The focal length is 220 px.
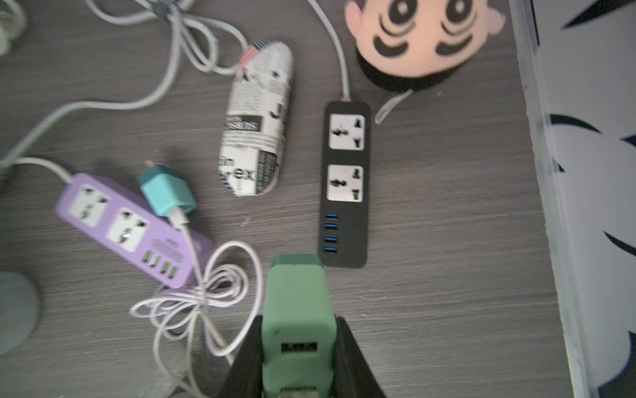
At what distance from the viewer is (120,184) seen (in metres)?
0.271

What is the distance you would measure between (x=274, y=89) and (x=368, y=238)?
180 millimetres

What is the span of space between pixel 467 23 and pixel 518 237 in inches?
8.05

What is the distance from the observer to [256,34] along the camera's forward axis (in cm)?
27.8

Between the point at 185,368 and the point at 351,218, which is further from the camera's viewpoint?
the point at 185,368

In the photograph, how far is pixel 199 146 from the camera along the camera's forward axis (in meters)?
0.269

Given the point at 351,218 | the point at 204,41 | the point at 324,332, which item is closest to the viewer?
the point at 324,332

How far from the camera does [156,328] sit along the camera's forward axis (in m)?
0.252

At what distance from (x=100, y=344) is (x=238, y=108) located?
0.968ft

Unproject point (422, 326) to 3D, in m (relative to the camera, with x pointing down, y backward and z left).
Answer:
(0.124, -0.235, -0.123)

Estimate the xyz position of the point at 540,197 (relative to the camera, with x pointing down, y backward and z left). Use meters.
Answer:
(-0.003, -0.241, -0.254)

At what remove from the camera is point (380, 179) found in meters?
0.252

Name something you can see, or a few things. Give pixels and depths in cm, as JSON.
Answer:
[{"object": "green USB charger plug", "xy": [297, 303], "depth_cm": 7.5}, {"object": "newspaper-print pouch", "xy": [257, 121], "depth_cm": 22.7}, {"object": "black power strip", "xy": [344, 183], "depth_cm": 22.5}, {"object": "teal plug", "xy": [169, 192], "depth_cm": 22.2}, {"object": "purple power strip", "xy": [131, 227], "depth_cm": 23.2}]

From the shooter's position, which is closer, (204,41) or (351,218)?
(351,218)

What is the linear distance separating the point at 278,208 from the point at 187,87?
0.596 feet

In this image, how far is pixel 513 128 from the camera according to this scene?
250mm

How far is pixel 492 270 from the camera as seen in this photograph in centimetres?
23.7

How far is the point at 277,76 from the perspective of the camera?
0.233 meters
